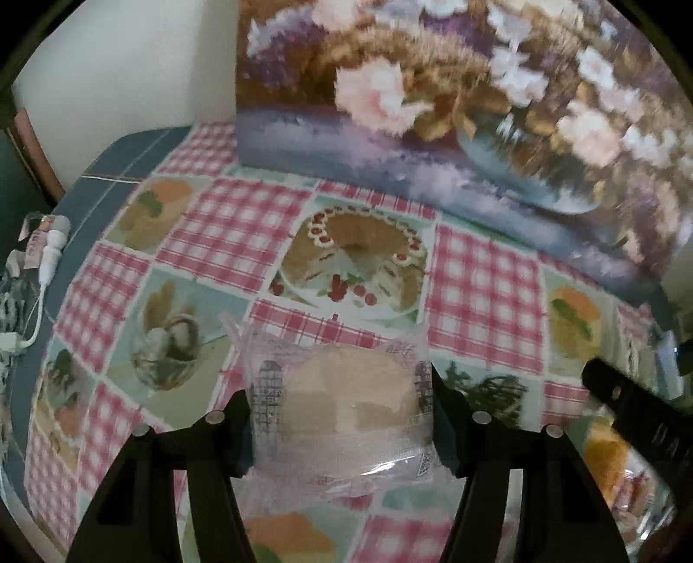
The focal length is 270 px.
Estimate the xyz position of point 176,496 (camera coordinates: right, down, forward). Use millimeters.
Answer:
(-122, 145, 122)

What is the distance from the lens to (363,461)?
0.258 feet

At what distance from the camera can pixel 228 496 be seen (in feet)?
0.147

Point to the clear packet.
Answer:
(342,416)

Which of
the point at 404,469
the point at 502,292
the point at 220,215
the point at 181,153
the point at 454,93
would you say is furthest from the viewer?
the point at 181,153

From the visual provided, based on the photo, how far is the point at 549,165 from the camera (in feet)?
0.548

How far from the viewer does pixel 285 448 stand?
0.081 metres

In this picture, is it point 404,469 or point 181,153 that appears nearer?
point 404,469

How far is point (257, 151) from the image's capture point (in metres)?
0.251

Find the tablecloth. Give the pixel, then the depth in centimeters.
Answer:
[485,295], 20.5 centimeters

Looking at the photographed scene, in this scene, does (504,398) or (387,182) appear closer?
(504,398)

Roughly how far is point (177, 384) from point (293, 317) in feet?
0.341

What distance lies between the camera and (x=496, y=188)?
20.7 centimetres

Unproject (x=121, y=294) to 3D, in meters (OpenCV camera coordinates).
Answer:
(-0.217, -0.003, 0.190)

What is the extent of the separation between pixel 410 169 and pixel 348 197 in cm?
6.7

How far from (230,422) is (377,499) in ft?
0.403

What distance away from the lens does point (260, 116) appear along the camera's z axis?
0.218 metres

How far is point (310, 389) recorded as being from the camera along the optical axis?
9.1 centimetres
